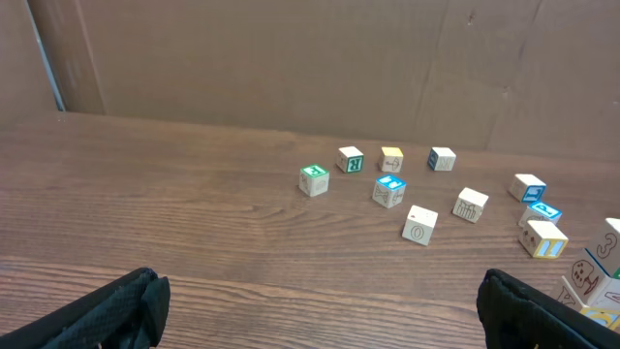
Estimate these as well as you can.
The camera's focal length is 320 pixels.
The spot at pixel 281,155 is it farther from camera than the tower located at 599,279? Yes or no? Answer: Yes.
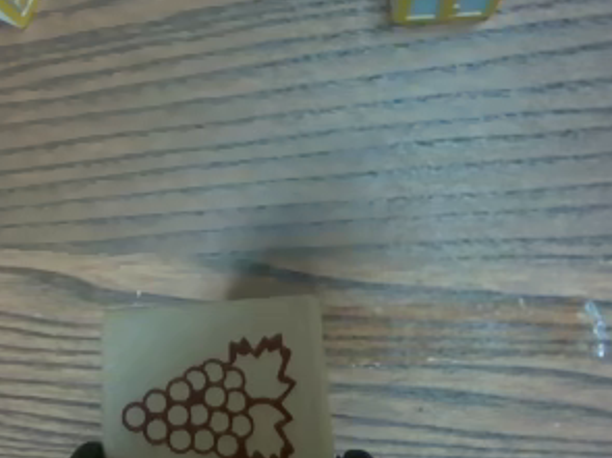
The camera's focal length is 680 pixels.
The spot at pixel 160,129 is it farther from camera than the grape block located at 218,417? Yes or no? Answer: Yes.
